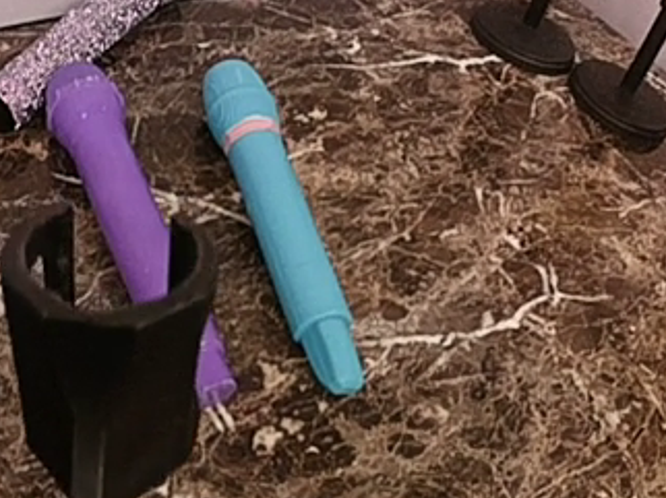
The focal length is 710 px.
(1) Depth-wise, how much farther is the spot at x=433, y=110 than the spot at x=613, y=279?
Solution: 0.078 metres
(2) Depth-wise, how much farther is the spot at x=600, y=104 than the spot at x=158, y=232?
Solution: 0.236 metres
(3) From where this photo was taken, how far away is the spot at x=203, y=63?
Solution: 0.512 metres
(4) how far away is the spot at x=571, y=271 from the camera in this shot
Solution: 0.459 metres
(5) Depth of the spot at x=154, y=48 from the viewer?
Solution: 0.512 metres
